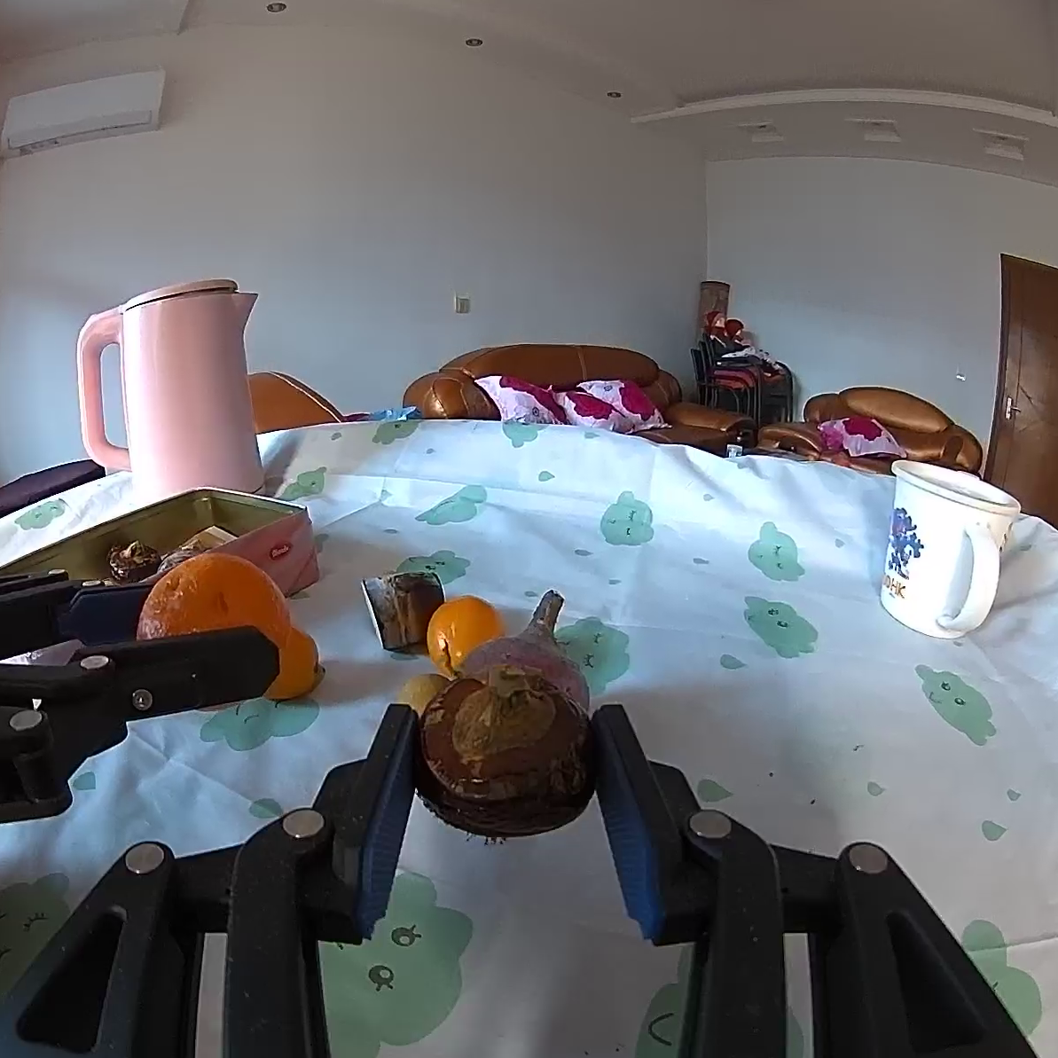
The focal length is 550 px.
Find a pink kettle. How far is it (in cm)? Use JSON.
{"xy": [182, 334], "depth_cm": 38.6}
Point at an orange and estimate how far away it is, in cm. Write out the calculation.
Location: (462, 623)
Opposite edges: (430, 655), (490, 605)
Size in the image = sqrt((490 - 430)**2 + (655 - 605)**2) = 78 px
Physical size ~ 3.5 cm
Depth = focal length * physical size / size in the image = 550 * 3.5 / 78 = 24.7 cm
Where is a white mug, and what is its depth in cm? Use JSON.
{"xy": [950, 526], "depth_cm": 24.0}
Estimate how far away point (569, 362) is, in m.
3.11
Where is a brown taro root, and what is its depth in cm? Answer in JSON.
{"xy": [506, 750], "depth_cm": 10.1}
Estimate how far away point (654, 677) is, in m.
0.24
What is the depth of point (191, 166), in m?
1.67
